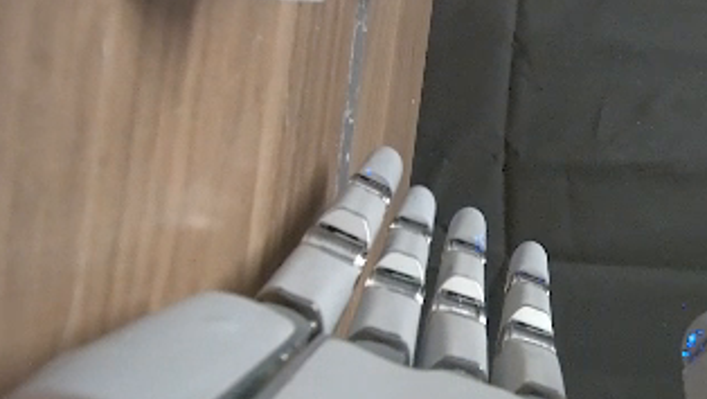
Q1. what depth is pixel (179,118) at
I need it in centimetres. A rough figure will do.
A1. Approximately 11 centimetres.

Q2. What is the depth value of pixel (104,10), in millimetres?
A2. It's about 89 millimetres away.

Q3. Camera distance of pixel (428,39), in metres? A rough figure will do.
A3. Looks like 0.49 metres.

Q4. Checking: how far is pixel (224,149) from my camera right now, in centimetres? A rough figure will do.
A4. 13 centimetres or so.

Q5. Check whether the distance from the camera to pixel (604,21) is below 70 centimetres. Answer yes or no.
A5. Yes.

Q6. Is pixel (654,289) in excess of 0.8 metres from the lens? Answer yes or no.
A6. No.

